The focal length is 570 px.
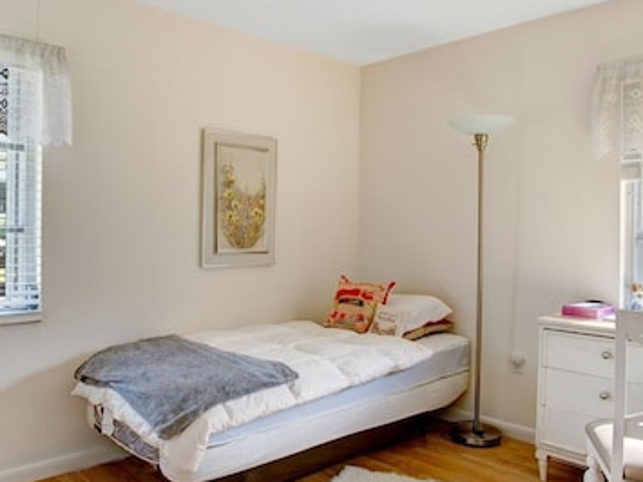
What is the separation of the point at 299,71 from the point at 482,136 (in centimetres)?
136

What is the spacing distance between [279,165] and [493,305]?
1625 mm

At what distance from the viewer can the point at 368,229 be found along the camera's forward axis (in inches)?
168

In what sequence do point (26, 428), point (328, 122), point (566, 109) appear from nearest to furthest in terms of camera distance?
point (26, 428), point (566, 109), point (328, 122)

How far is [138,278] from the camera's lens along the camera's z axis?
312cm

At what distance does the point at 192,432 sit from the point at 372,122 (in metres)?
2.72

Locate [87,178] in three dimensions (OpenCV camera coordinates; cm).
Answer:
(-119, -32, 289)

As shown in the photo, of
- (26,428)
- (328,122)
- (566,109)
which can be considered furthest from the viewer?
(328,122)

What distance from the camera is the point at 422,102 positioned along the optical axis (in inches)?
153

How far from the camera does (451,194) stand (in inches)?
147

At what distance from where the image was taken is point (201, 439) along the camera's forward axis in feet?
7.26

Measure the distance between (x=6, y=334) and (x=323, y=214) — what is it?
7.09 ft

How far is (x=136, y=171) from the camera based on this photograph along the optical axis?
10.1 ft

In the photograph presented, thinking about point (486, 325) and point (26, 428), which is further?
point (486, 325)

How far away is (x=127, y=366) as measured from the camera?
103 inches

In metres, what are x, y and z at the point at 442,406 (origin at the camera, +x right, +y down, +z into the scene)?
(0.72, 0.98, 3.44)

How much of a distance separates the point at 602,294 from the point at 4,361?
3012 mm

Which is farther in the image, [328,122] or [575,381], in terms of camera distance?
[328,122]

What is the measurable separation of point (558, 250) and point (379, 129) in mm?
1560

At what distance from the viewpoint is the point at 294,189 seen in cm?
390

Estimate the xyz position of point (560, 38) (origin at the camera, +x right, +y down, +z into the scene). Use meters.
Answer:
(1.34, -1.14, 3.23)

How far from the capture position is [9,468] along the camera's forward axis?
267 centimetres

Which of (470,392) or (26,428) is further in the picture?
(470,392)
